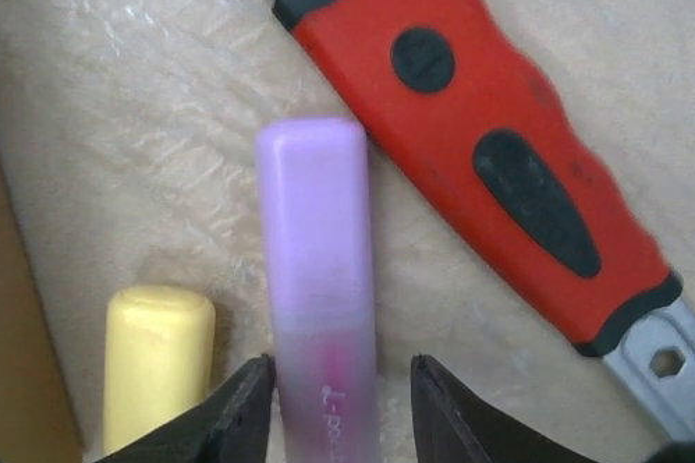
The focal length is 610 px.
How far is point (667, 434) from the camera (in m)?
0.155
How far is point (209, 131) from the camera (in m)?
0.139
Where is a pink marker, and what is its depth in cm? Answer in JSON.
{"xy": [311, 151], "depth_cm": 12.4}
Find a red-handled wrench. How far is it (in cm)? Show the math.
Position in the image: (450, 99)
Endpoints: (466, 240), (577, 140)
Apparent size = √((577 − 466)² + (240 − 140)²) = 149 px
True size ≈ 3.2 cm
Distance from the camera = focal length × true size ÷ apparent size = 610 × 3.2 ÷ 149 = 13.1 cm
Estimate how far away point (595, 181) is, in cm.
13.1
